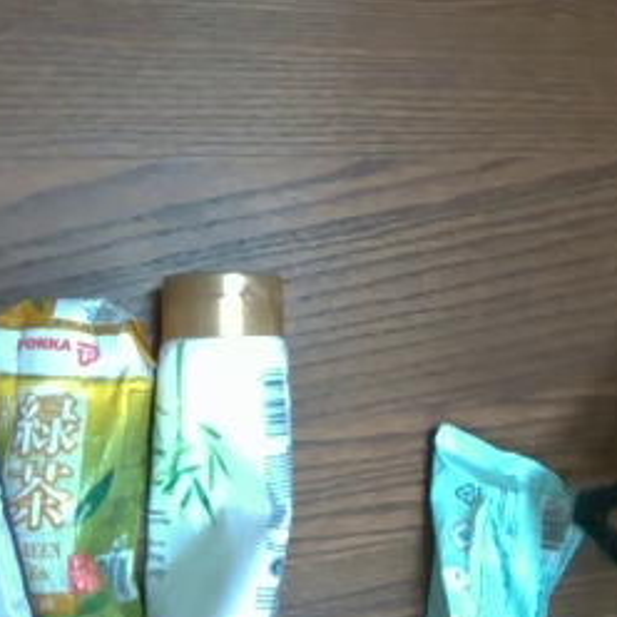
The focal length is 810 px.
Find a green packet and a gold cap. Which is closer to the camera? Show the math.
Green packet: at (501, 501), depth ≈ 35.5 cm
Gold cap: at (217, 304), depth ≈ 30.5 cm
Compare the depths: 30.5 < 35.5
Closer to the camera: gold cap
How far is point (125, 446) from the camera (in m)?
0.291
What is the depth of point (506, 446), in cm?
38.9
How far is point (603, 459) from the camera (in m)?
0.407
